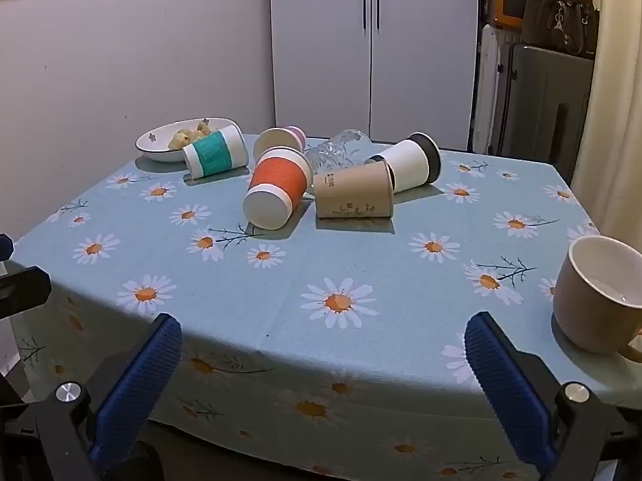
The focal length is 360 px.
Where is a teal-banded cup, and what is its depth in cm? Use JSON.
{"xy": [215, 152], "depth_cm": 53.0}
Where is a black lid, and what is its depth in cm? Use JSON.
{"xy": [431, 156], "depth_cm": 47.2}
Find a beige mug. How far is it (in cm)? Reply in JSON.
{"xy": [609, 303], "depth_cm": 19.7}
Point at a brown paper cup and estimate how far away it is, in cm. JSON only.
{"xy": [353, 194], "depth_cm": 40.3}
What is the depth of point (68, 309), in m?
0.341
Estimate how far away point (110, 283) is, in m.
0.331
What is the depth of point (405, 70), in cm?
158.0
